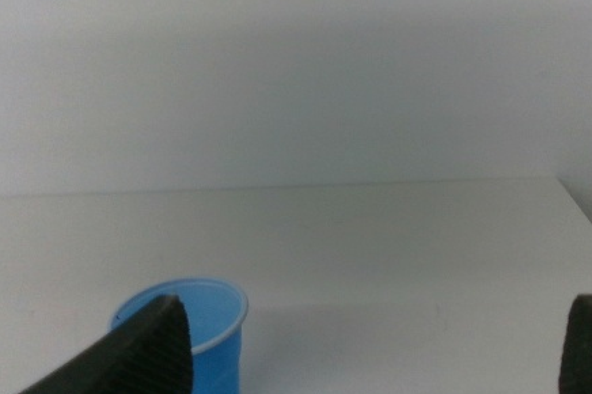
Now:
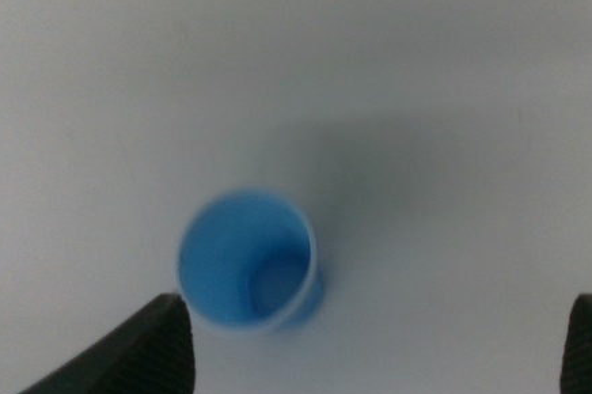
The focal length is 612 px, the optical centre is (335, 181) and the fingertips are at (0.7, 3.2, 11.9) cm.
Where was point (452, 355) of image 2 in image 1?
out of view
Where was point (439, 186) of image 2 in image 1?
[365, 350]
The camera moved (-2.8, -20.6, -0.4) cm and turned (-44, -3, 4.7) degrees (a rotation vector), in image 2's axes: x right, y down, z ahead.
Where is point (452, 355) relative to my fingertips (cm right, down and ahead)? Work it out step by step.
Same point in image 1: out of view, so can't triangulate
Estimated depth ≈ 33.9 cm
Right of the camera = (x - centre x) * depth / focal length = (452 - 335) * 33.9 / 612 = 6.5 cm
Down from the camera = (y - centre y) * depth / focal length = (355 - 181) * 33.9 / 612 = 9.6 cm
Offset = (right, down, depth) - fingertips = (6.5, 9.6, 33.9) - (0.7, 3.2, 11.9) = (5.8, 6.4, 22.0) cm
Between the fingers? no
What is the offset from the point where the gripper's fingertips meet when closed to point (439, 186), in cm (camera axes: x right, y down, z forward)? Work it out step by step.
Same point in image 1: (365, 350)
Lens distortion: small
Corrected for the turn = (365, 350) rotated by (44, 3, -4.7) degrees = (397, -157)
Parallax in y = -157 - 186 = -343 px
Pixels from centre = -157 - 181 = -338 px
Depth = (focal length * move down - pixels from centre * move ahead) / parallax = (612 * (-20.6) - (-338) * (-0.4)) / (-343) = (-12607.2 - 135.2) / (-343) = -12742.4 / (-343) = 37.1 cm
Right of the camera = (x - centre x) * depth / focal length = (439 - 335) * 37.1 / 612 = 6.3 cm
Down from the camera = (y - centre y) * depth / focal length = (186 - 181) * 37.1 / 612 = 0.3 cm
Offset = (right, down, depth) - fingertips = (6.3, 0.3, 37.1) - (0.7, 3.2, 11.9) = (5.6, -2.9, 25.2) cm
Between the fingers? no
